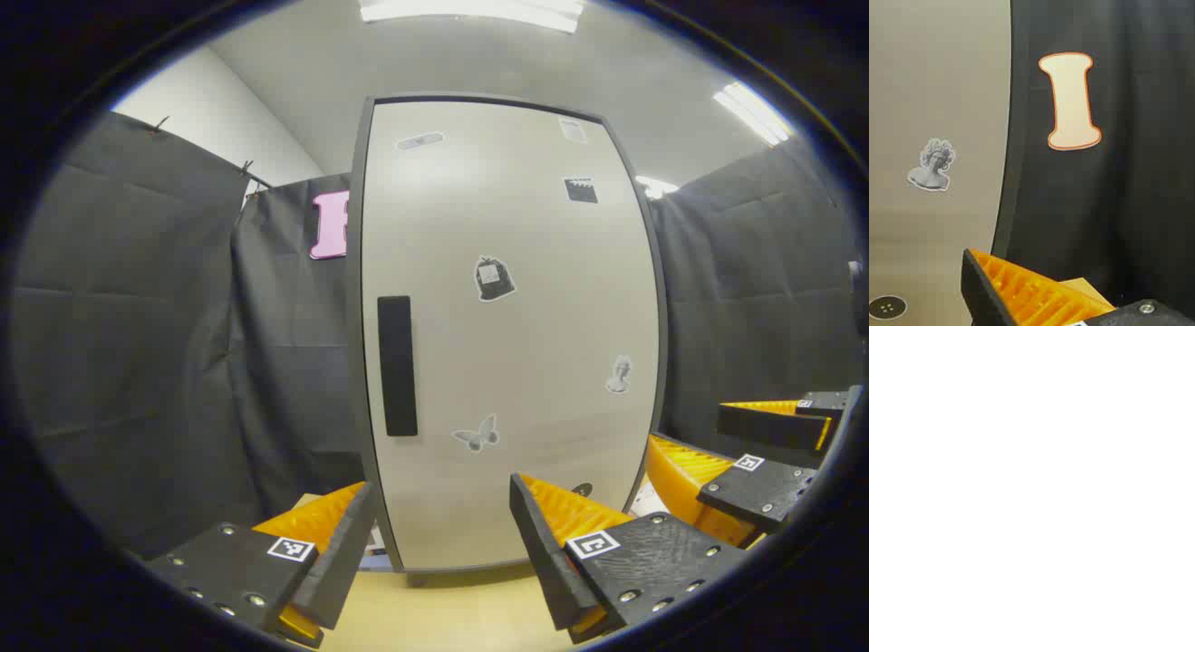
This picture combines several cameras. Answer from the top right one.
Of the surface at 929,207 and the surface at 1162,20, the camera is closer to the surface at 929,207.
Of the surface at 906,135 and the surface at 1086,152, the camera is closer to the surface at 906,135.
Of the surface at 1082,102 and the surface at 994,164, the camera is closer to the surface at 994,164.
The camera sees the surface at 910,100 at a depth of 259 millimetres.
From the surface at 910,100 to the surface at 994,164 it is 98 millimetres.
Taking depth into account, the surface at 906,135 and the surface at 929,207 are 76 millimetres apart.
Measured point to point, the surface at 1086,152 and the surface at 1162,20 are 494 millimetres apart.
